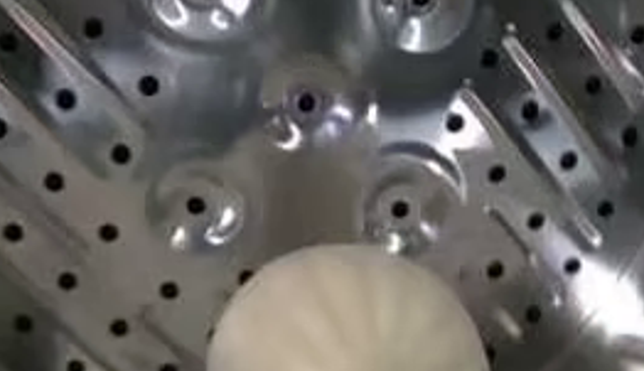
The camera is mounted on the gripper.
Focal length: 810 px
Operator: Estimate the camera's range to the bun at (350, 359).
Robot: roughly 21.9 cm
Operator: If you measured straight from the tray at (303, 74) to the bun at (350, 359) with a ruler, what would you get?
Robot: roughly 9.9 cm
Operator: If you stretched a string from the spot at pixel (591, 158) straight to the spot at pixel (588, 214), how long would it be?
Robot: roughly 2.1 cm
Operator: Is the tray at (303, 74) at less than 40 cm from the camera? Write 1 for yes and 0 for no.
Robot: 1
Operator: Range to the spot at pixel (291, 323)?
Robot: roughly 22.5 cm
